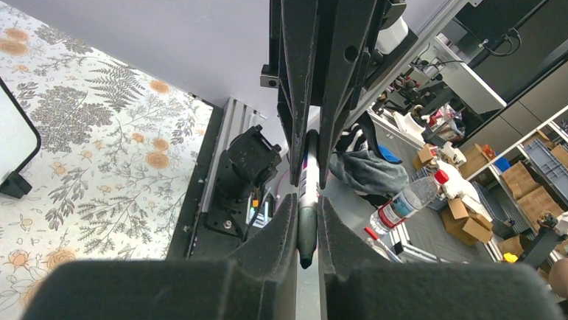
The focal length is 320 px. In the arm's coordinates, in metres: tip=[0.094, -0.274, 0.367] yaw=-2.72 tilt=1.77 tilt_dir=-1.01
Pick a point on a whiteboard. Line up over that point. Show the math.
Whiteboard: pixel (20, 143)
Going straight down, the gripper lands at: (309, 199)
Offset right in the image ≈ -0.242 m
Offset up in the image ≈ 0.219 m
Image right, in the arm's axes = (cos(yaw), sin(yaw)) = (cos(-2.72), sin(-2.72)) = (-0.912, -0.409)
Image up, in the arm's axes = (-sin(yaw), cos(yaw)) = (0.409, -0.912)
Move = offset right × image right + offset up × image up = -0.242 × (-0.912, -0.409) + 0.219 × (0.409, -0.912) = (0.310, -0.101) m
Goal = tip + move = (0.094, -0.274) + (0.310, -0.101) = (0.404, -0.375) m
Length of the move = √(0.310² + (-0.101)²) = 0.326 m
Lined up before moving (within 0.02 m)? 0.326 ≥ 0.02, so no
